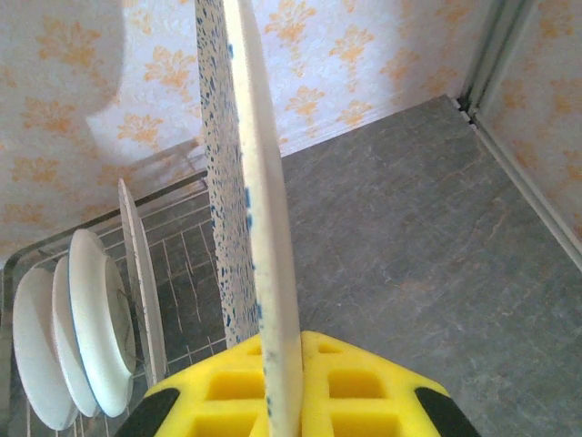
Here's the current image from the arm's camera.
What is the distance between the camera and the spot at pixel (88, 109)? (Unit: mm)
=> approximately 397 mm
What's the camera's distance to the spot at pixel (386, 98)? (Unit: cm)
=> approximately 54.9 cm
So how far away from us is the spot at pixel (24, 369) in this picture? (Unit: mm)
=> approximately 323 mm
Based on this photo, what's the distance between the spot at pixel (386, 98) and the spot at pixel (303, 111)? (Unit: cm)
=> approximately 13.7 cm
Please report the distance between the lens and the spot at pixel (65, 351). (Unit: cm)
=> approximately 32.7 cm
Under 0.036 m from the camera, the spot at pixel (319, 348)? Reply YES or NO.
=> NO
